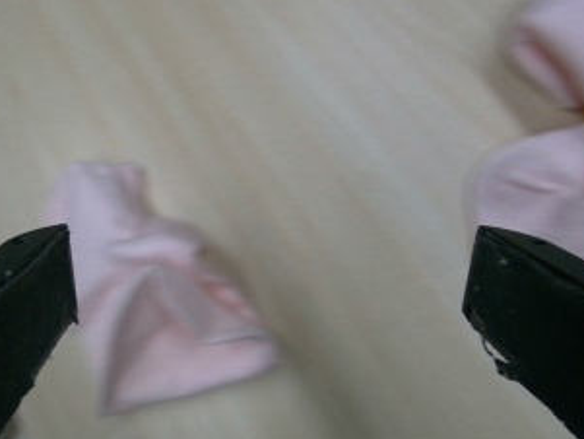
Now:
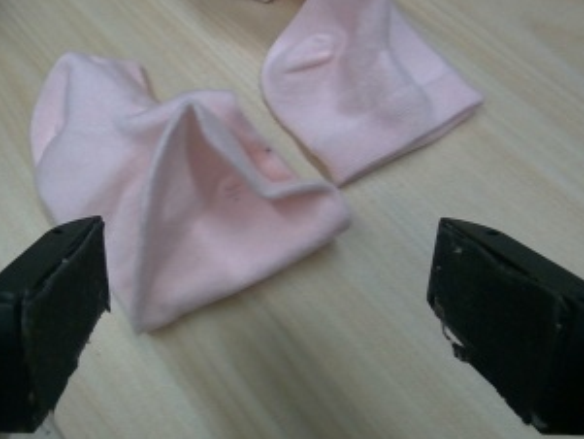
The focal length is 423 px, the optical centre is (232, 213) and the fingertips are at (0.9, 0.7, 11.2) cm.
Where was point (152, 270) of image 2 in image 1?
[115, 374]
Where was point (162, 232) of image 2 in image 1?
[123, 351]
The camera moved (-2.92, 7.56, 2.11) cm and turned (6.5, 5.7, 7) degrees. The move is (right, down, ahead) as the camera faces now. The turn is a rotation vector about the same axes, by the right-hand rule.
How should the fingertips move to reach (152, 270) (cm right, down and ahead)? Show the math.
In image 1: (115, 374)
Lens distortion: small
With the camera's turn undone = (115, 374) rotated by (-6.5, -5.7, -7) degrees = (86, 455)
Disparity in y = 455 - 270 = 185 px
Pixels from centre = 455 - 213 = 242 px
Depth = (focal length * move down - pixels from centre * move ahead) / disparity = (423 * 7.56 - 242 * 2.11) / 185 = (3197.88 - 510.62) / 185 = 2687.26 / 185 = 14.5 cm
Right of the camera = (x - centre x) * depth / focal length = (152 - 232) * 14.5 / 423 = -2.7 cm
Down from the camera = (y - centre y) * depth / focal length = (270 - 213) * 14.5 / 423 = 2.0 cm
Offset = (right, down, depth) - fingertips = (-2.7, 2.0, 14.5) - (0.9, 0.7, 11.2) = (-3.6, 1.3, 3.3) cm
Between the fingers? no
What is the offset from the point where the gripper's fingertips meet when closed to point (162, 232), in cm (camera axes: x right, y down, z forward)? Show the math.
In image 1: (123, 351)
Lens distortion: small
With the camera's turn undone = (123, 351) rotated by (-6.5, -5.7, -7) degrees = (93, 428)
Disparity in y = 428 - 232 = 196 px
Pixels from centre = 428 - 213 = 215 px
Depth = (focal length * move down - pixels from centre * move ahead) / disparity = (423 * 7.56 - 215 * 2.11) / 196 = (3197.88 - 453.65) / 196 = 2744.23 / 196 = 14.0 cm
Right of the camera = (x - centre x) * depth / focal length = (162 - 232) * 14.0 / 423 = -2.3 cm
Down from the camera = (y - centre y) * depth / focal length = (232 - 213) * 14.0 / 423 = 0.6 cm
Offset = (right, down, depth) - fingertips = (-2.3, 0.6, 14.0) - (0.9, 0.7, 11.2) = (-3.2, -0.1, 2.8) cm
Between the fingers? no
